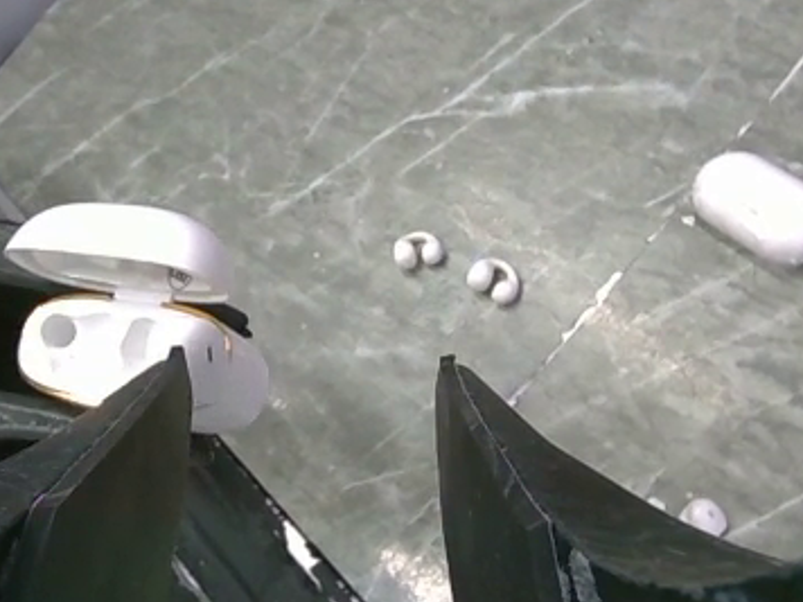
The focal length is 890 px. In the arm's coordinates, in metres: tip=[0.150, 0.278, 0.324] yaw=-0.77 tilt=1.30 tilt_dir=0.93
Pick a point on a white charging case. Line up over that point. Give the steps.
White charging case: pixel (138, 264)
Spot straight below the gripper: (619, 546)
Error right in the picture ≈ -0.037 m
Error up in the picture ≈ 0.028 m
Picture right, in the arm's axes = (cos(yaw), sin(yaw)) = (cos(-0.77), sin(-0.77)) = (0.718, -0.696)
Picture up, in the arm's axes = (-sin(yaw), cos(yaw)) = (0.696, 0.718)
Move = error right × picture right + error up × picture up = -0.037 × (0.718, -0.696) + 0.028 × (0.696, 0.718) = (-0.007, 0.046) m
New position = tip + move = (0.150, 0.278) + (-0.007, 0.046) = (0.143, 0.324) m
Length of the move = √((-0.007)² + 0.046²) = 0.047 m
Lined up already (within 0.02 m)? 0.047 ≥ 0.02, so no
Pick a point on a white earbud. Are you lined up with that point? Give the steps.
White earbud: pixel (490, 276)
Spot straight below the gripper: (619, 546)
Error right in the picture ≈ -0.049 m
Error up in the picture ≈ 0.140 m
Picture right, in the arm's axes = (cos(yaw), sin(yaw)) = (cos(-0.77), sin(-0.77)) = (0.718, -0.696)
Picture up, in the arm's axes = (-sin(yaw), cos(yaw)) = (0.696, 0.718)
Move = error right × picture right + error up × picture up = -0.049 × (0.718, -0.696) + 0.140 × (0.696, 0.718) = (0.062, 0.135) m
New position = tip + move = (0.150, 0.278) + (0.062, 0.135) = (0.212, 0.413) m
Length of the move = √(0.062² + 0.135²) = 0.149 m
Lined up (within 0.02 m)? 0.149 ≥ 0.02, so no
